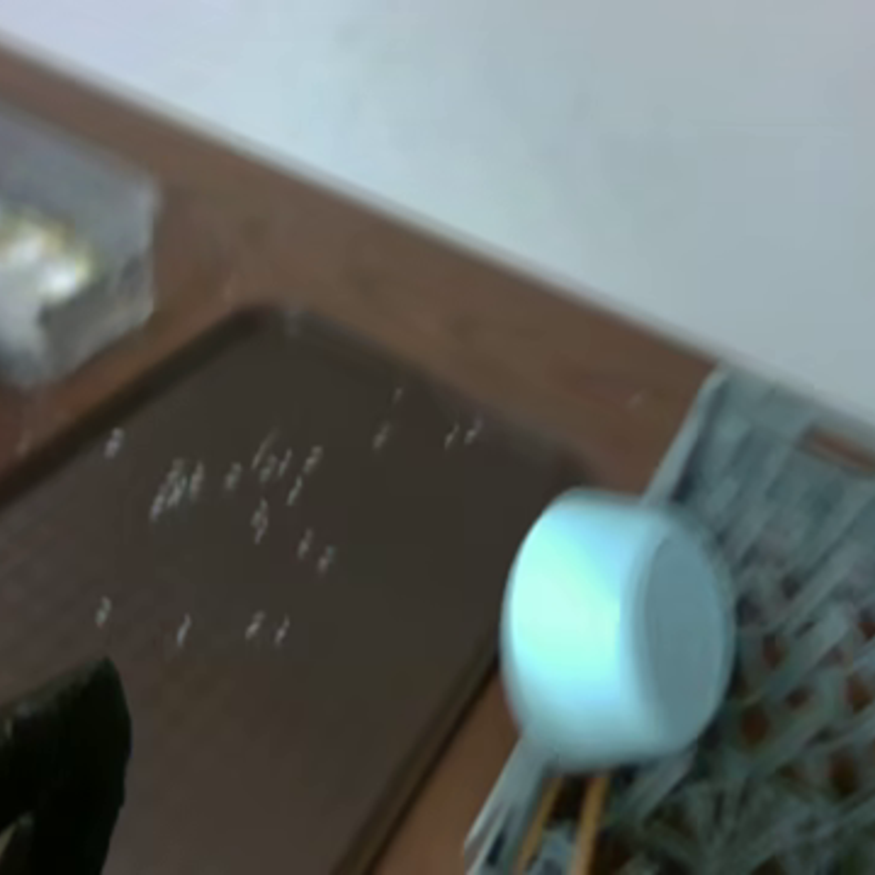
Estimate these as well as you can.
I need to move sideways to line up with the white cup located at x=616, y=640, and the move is 3.0 cm right.
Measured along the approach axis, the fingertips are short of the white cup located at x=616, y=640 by 16.6 cm.
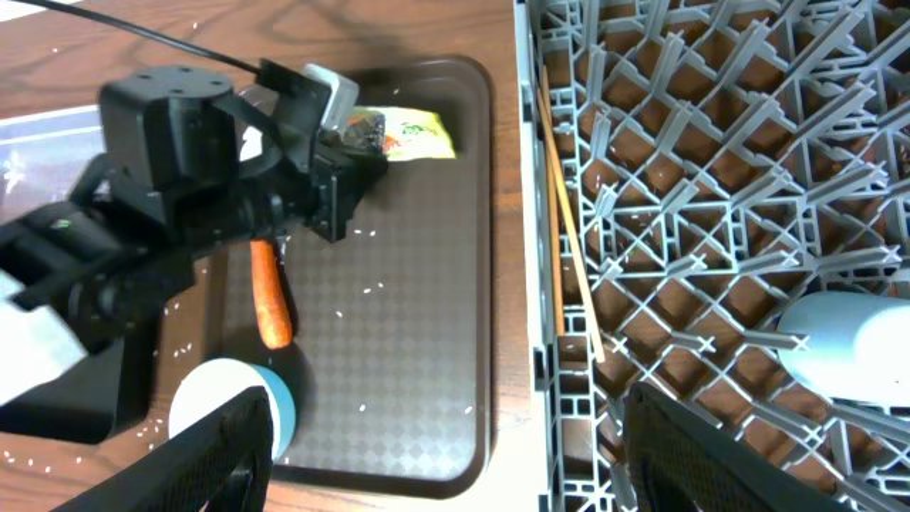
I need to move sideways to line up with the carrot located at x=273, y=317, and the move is 17.3 cm left.
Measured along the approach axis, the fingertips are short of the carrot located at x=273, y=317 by 30.6 cm.
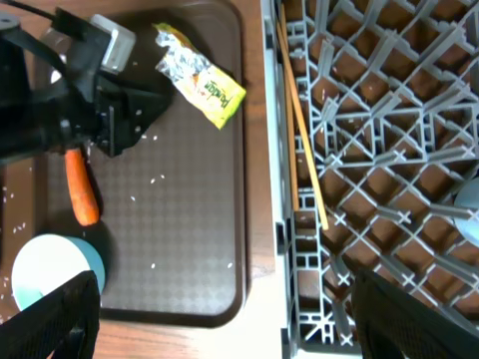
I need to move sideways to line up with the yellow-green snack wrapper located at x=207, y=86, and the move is 2.7 cm left.
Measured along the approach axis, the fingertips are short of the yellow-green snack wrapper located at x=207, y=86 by 33.2 cm.
